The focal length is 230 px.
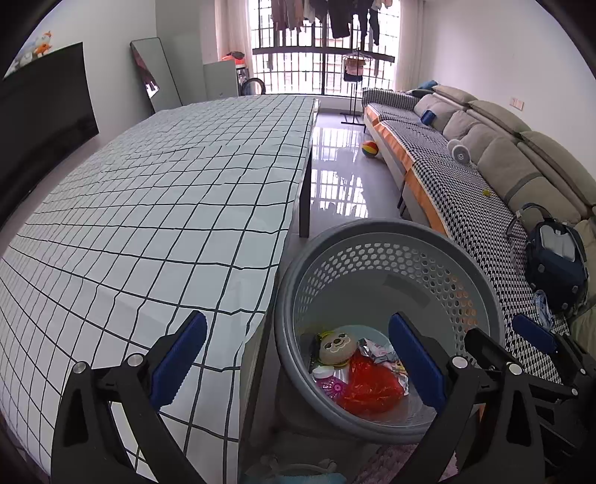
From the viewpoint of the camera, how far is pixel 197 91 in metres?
1.758

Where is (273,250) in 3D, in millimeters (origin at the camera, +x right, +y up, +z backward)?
(-23, -1, -213)

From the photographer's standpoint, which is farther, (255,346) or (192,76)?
(192,76)

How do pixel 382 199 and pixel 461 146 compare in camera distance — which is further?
pixel 382 199

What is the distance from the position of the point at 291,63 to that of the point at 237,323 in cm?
411.6

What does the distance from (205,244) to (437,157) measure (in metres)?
1.358

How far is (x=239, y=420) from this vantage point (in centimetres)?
10.7

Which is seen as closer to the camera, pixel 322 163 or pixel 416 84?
pixel 322 163

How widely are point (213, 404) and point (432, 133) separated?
2.144 metres

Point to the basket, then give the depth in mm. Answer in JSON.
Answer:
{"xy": [481, 283], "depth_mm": 220}

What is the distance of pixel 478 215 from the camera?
28.33 inches

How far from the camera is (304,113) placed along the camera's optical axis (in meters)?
0.574

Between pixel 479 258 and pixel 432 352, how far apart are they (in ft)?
2.431

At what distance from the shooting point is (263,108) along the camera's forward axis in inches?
24.77

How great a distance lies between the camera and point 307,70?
2.932 metres

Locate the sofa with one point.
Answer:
[484,149]

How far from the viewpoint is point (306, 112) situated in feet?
1.901

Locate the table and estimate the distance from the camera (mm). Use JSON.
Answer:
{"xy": [157, 209], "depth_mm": 272}

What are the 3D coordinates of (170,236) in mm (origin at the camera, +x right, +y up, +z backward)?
(-147, 15, -234)

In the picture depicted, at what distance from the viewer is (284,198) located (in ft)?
0.887
